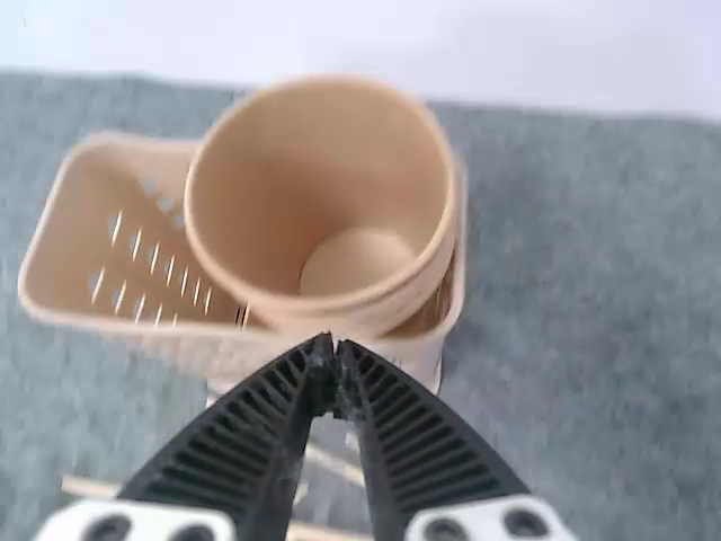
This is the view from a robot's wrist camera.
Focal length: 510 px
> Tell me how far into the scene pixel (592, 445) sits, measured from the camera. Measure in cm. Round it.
Approximately 28cm.
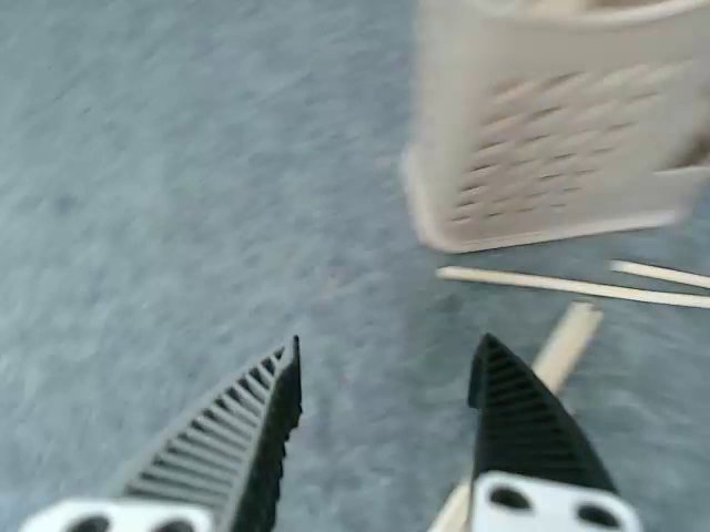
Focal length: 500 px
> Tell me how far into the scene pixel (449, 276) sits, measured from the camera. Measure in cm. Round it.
Approximately 26cm.
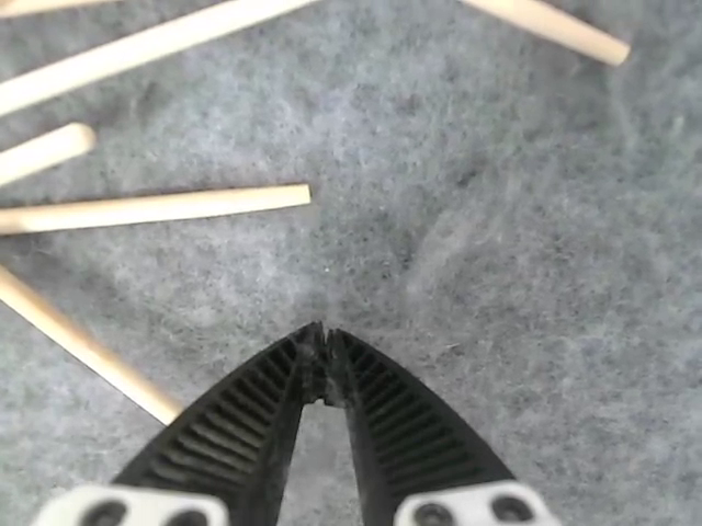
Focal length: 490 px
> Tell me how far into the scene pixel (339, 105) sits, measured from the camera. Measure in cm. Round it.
Approximately 11cm.
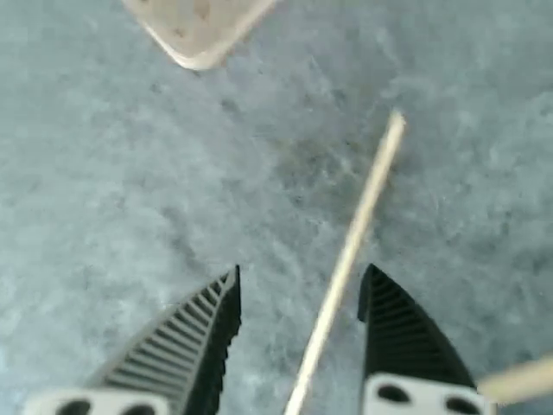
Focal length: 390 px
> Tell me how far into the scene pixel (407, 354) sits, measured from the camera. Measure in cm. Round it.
Approximately 8cm.
